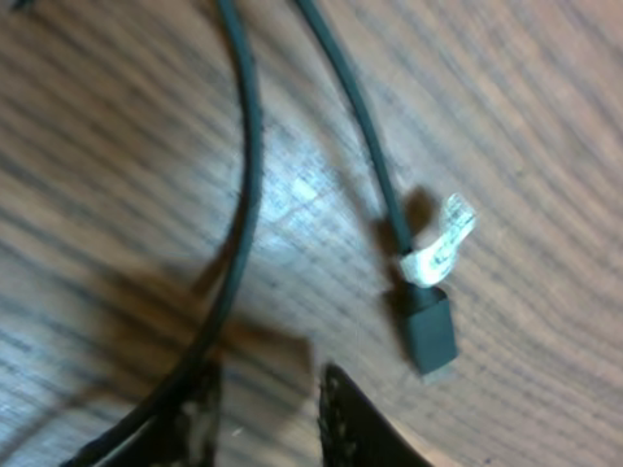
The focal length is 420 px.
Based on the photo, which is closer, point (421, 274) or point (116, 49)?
point (116, 49)

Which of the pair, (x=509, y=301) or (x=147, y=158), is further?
(x=509, y=301)

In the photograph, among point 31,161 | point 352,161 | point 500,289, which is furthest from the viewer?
point 500,289

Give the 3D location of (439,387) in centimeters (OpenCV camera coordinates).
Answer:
(3.4, 4.1, 11.6)

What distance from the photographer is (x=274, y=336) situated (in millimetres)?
98

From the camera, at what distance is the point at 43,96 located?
2.87 inches

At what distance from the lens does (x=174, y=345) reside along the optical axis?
0.09 m

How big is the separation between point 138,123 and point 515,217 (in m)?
0.09

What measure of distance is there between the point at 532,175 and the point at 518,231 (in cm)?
1.5

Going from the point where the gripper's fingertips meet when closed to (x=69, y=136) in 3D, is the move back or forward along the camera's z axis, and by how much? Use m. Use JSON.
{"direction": "back", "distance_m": 0.019}

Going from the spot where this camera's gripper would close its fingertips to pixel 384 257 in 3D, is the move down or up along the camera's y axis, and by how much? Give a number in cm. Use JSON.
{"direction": "up", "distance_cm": 2.8}

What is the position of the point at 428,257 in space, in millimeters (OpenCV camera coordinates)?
(26, 5, 96)

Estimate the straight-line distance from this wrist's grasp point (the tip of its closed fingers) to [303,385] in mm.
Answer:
11

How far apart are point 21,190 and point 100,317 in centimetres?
2.9

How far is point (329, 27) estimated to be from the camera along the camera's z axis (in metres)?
0.09

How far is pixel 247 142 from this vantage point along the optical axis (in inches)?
3.41

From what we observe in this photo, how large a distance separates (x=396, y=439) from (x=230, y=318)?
0.04 m

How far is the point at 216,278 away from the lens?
0.296 feet

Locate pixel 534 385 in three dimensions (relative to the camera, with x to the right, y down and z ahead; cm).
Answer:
(6.4, 4.4, 12.7)

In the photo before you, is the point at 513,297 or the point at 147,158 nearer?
the point at 147,158

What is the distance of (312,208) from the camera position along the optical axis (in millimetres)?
94

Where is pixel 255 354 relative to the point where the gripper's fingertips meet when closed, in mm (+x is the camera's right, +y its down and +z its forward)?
(-4, -6, 2)

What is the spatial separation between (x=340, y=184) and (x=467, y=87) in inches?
1.48

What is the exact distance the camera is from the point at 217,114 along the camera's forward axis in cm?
8.4

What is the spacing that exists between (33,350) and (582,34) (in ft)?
0.47

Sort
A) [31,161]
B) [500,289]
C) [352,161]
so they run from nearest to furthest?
1. [31,161]
2. [352,161]
3. [500,289]

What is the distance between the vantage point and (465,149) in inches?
4.08
